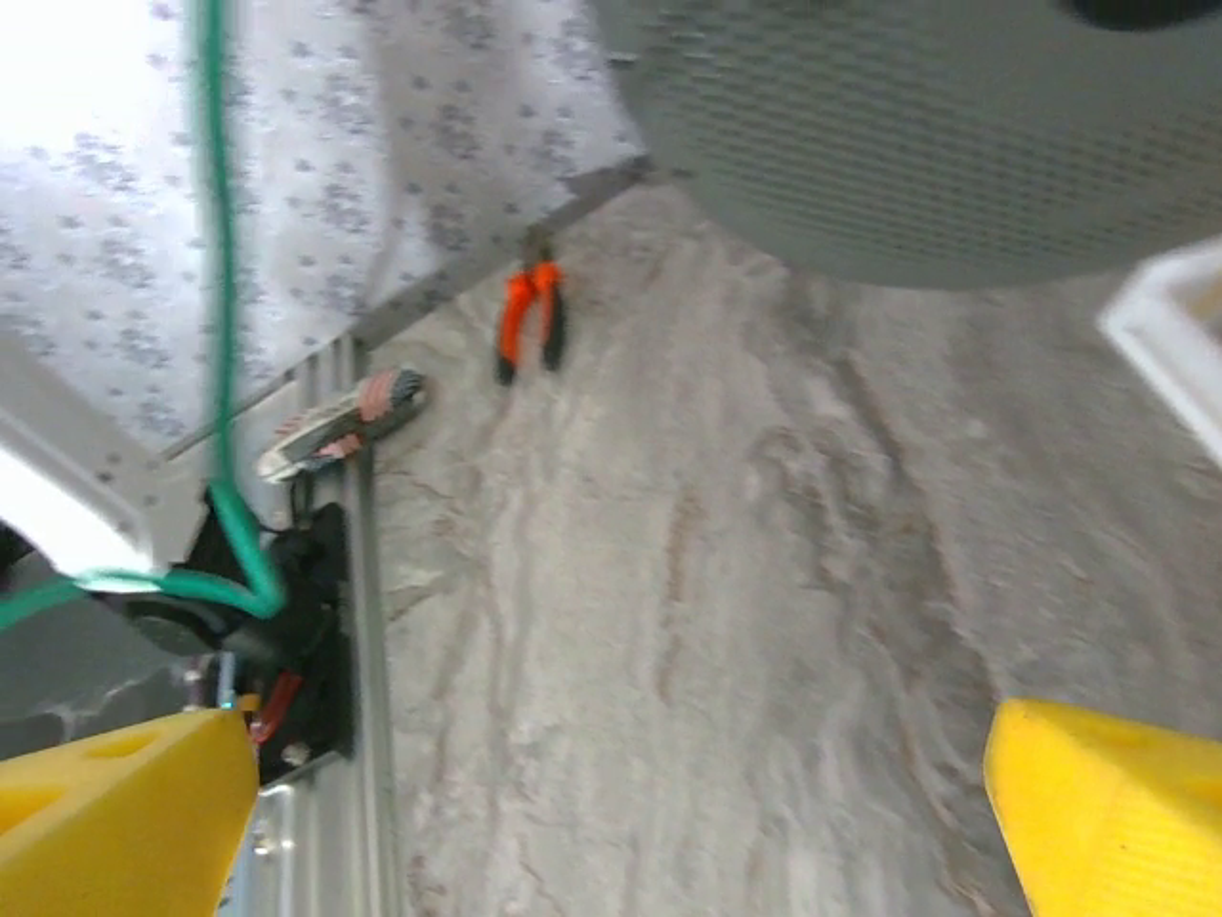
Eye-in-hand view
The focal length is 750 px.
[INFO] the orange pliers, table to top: 0.019 metres.
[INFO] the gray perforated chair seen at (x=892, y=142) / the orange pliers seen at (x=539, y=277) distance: 0.457 metres.
